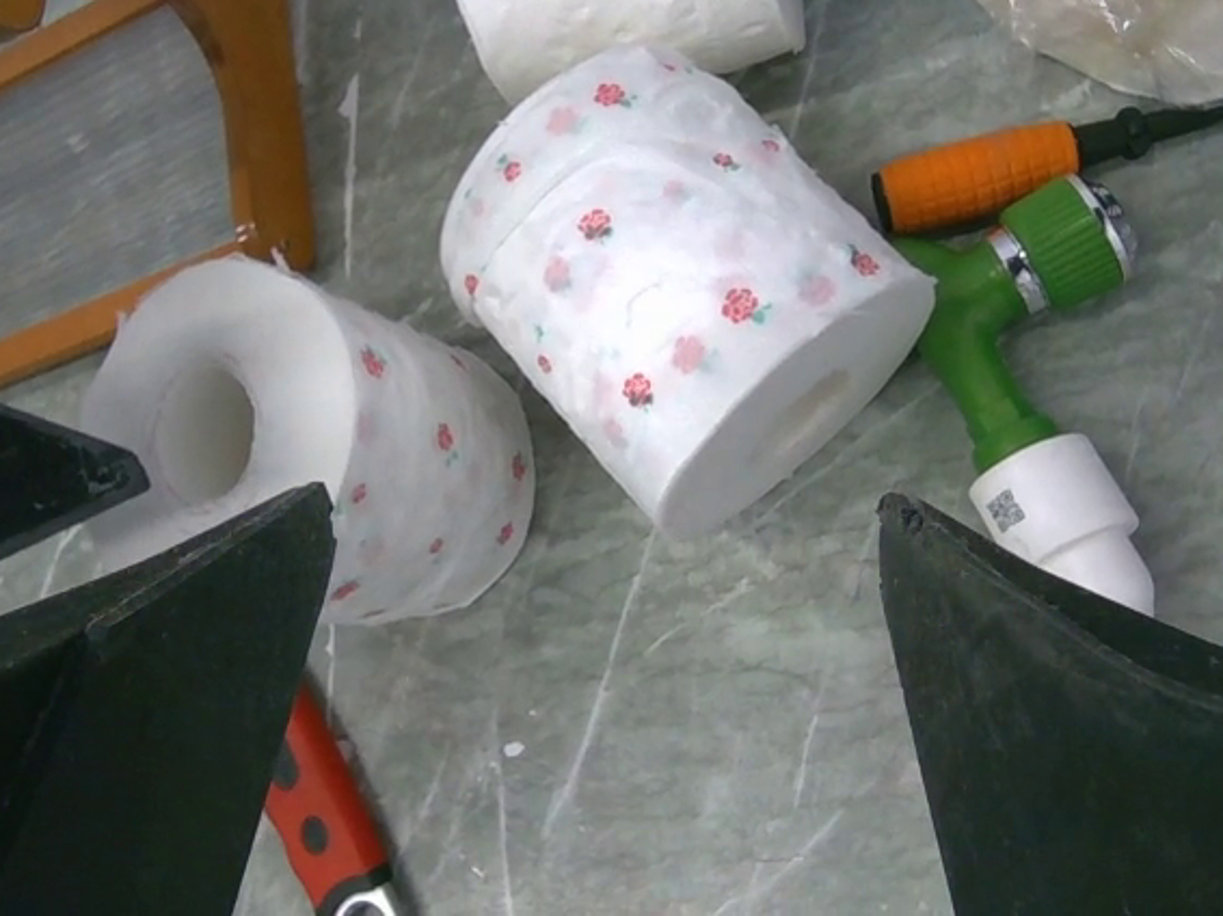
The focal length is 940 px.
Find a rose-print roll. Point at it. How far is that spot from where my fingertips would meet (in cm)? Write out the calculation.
Where the fingertips would meet: pixel (596, 511), depth ≈ 14.9 cm
Rose-print roll: pixel (269, 392), depth ≈ 27.6 cm
Ahead = object depth - fingertip depth = 27.6 - 14.9 = 12.7 cm
Right of the fingertips ≈ -10.1 cm
Down from the fingertips ≈ -1.9 cm
Total distance = √(ahead² + right² + down²) = √(12.7² + (-10.1)² + (-1.9)²) = 16.3 cm
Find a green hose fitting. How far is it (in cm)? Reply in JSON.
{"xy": [1051, 258], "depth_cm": 28.3}
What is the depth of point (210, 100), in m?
0.46
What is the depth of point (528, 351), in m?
0.28
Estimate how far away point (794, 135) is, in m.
0.36
